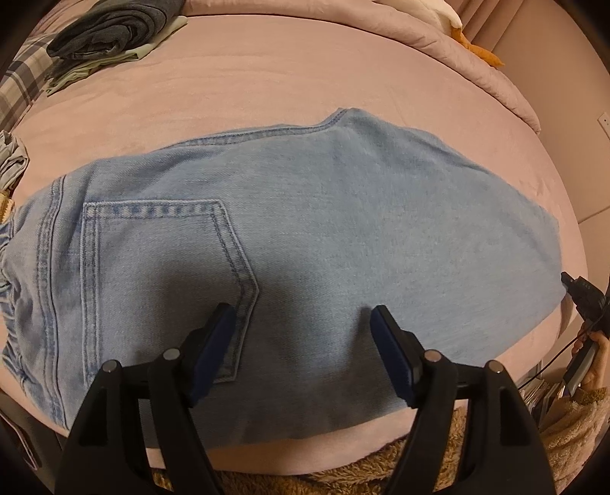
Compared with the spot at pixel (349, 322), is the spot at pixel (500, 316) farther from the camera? yes
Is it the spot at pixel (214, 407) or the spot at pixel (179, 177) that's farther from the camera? spot at pixel (179, 177)
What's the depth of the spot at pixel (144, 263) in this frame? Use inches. 4.1
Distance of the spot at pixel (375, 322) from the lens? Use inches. 4.3
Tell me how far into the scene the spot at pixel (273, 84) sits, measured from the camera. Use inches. 7.4
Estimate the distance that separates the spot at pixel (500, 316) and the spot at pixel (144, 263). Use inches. 10.9
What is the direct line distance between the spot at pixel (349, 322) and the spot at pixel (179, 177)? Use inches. 5.0
